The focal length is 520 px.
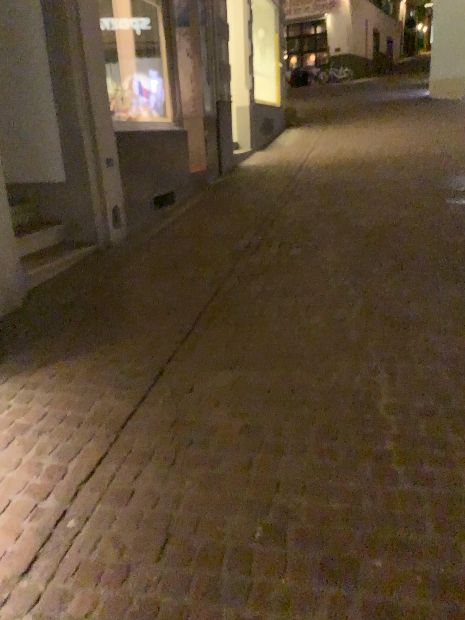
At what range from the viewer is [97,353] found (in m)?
2.87

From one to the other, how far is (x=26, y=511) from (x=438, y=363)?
192 cm

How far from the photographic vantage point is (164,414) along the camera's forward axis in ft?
7.64

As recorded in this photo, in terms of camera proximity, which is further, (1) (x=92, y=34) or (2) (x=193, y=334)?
(1) (x=92, y=34)

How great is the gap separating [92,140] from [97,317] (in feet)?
5.85

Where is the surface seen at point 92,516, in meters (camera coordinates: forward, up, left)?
(1.80, -0.74, 0.48)

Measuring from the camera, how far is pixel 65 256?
4246 millimetres

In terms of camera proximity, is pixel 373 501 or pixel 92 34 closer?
pixel 373 501

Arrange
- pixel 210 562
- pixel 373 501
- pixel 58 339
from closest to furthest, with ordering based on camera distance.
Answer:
1. pixel 210 562
2. pixel 373 501
3. pixel 58 339

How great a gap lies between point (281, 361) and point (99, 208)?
2.50 meters

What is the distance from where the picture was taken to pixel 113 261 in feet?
14.1

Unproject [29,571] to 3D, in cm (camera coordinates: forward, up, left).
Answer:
(162, -83, 63)

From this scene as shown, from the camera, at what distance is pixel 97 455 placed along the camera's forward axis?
2.10 metres

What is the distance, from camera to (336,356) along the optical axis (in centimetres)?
266

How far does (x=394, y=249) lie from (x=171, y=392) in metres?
2.44

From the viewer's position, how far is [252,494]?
183 centimetres

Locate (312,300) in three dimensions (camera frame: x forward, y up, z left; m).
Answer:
(3.35, 0.02, -0.52)

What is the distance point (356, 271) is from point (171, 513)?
2.47m

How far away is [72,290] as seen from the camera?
12.1 feet

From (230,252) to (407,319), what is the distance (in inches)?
72.3

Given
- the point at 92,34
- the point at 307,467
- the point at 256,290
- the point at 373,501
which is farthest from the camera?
the point at 92,34

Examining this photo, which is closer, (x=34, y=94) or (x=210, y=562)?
(x=210, y=562)

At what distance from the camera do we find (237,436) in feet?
6.99
